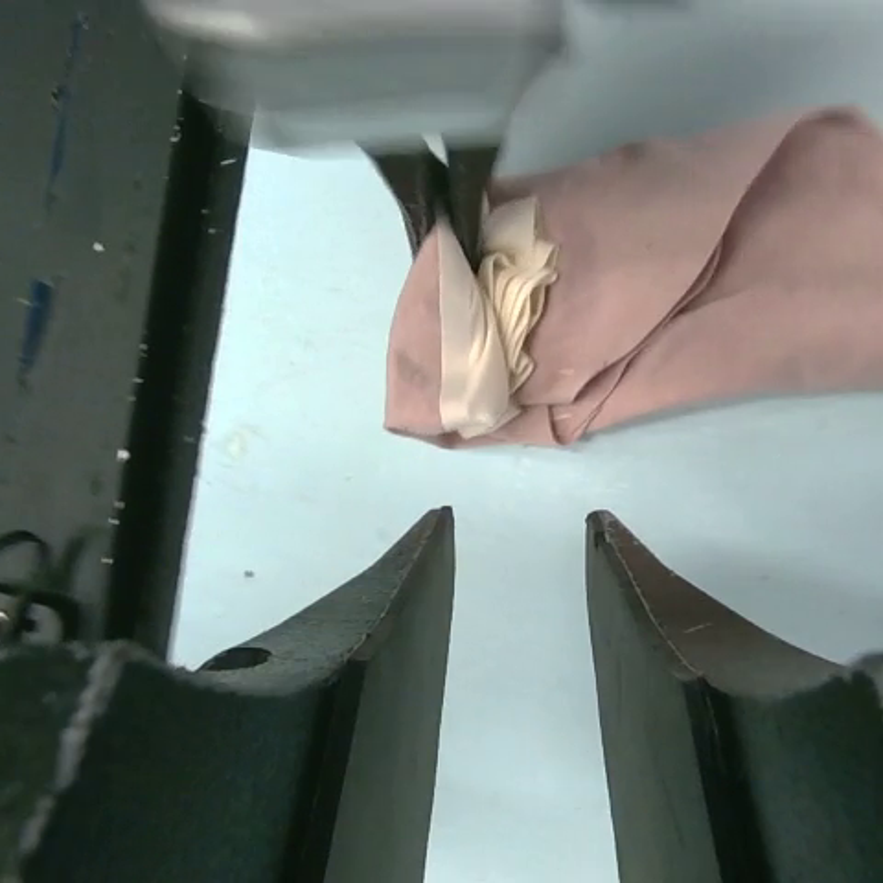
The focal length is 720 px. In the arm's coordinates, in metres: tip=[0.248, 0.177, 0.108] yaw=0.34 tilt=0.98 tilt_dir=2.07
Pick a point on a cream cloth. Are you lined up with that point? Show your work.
Cream cloth: at (492, 308)
Where the gripper would land if lowered vertically: (588, 517)
Error right in the picture: about -0.028 m
Error up in the picture: about 0.068 m
Picture right, in the arm's axes = (cos(yaw), sin(yaw)) = (cos(0.34), sin(0.34)) = (0.943, 0.333)
Picture up, in the arm's axes = (-sin(yaw), cos(yaw)) = (-0.333, 0.943)
Move = error right * picture right + error up * picture up = -0.028 * (0.943, 0.333) + 0.068 * (-0.333, 0.943) = (-0.049, 0.055) m
Goal = tip + move = (0.248, 0.177) + (-0.049, 0.055) = (0.199, 0.232) m
Distance to move = sqrt((-0.049)^2 + 0.055^2) = 0.074 m
Lined up (within 0.02 m)? 0.074 >= 0.02, so no
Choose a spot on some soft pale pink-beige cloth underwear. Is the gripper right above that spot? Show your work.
Soft pale pink-beige cloth underwear: at (766, 256)
Where the gripper would land if lowered vertically: (588, 517)
Error right in the picture: about 0.058 m
Error up in the picture: about 0.078 m
Picture right, in the arm's axes = (cos(yaw), sin(yaw)) = (cos(0.34), sin(0.34)) = (0.943, 0.333)
Picture up, in the arm's axes = (-sin(yaw), cos(yaw)) = (-0.333, 0.943)
Move = error right * picture right + error up * picture up = 0.058 * (0.943, 0.333) + 0.078 * (-0.333, 0.943) = (0.029, 0.093) m
Goal = tip + move = (0.248, 0.177) + (0.029, 0.093) = (0.277, 0.270) m
Distance to move = sqrt(0.029^2 + 0.093^2) = 0.097 m
Lined up (within 0.02 m)? 0.097 >= 0.02, so no
